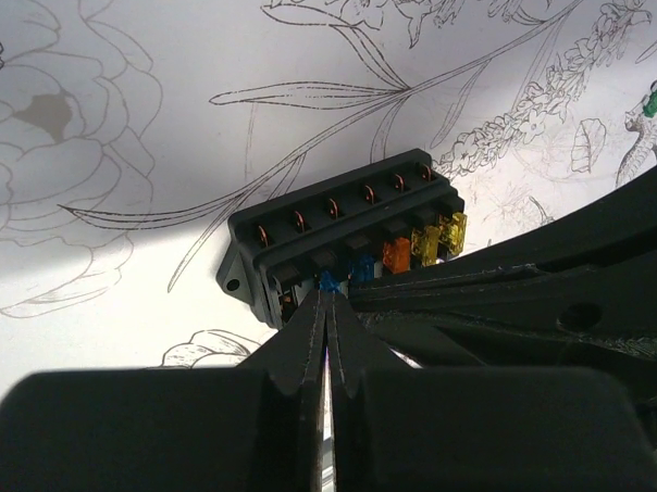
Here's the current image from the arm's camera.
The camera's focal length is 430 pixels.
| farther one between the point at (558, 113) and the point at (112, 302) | The point at (558, 113). |
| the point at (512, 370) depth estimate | 34 mm. |
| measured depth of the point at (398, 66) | 168 mm. |
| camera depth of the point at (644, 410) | 101 mm. |
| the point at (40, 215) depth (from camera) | 127 mm. |
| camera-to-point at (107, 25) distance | 114 mm. |
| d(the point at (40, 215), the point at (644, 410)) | 172 mm. |
